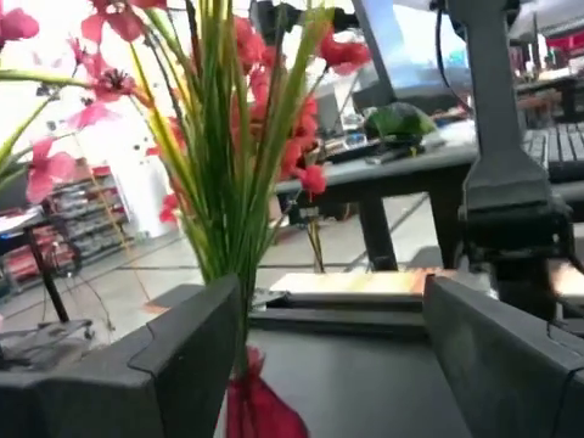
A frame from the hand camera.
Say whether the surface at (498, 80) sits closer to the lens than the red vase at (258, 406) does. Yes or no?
no

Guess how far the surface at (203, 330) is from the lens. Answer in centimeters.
Somewhere near 7.5 centimeters.

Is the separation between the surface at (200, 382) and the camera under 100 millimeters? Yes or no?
yes

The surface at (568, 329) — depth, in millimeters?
About 344 millimeters.

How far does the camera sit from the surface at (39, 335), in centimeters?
Around 308.8 centimeters.

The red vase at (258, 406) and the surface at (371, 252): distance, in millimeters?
Looks like 1794 millimeters.

